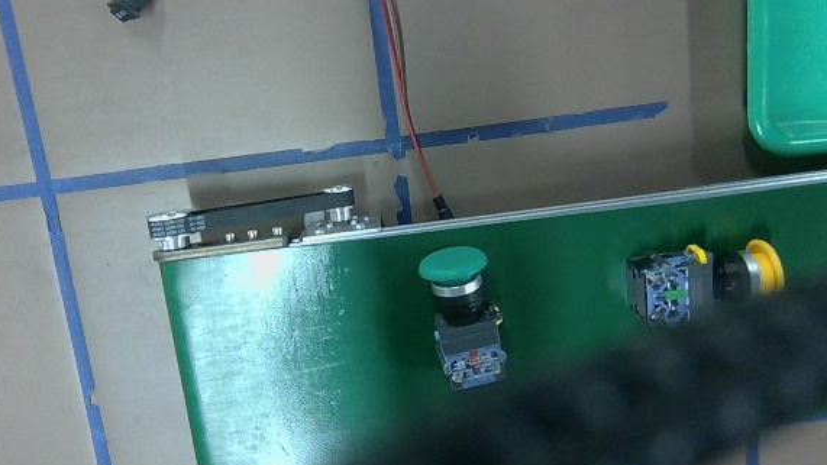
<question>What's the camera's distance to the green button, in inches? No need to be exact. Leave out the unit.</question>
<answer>15</answer>
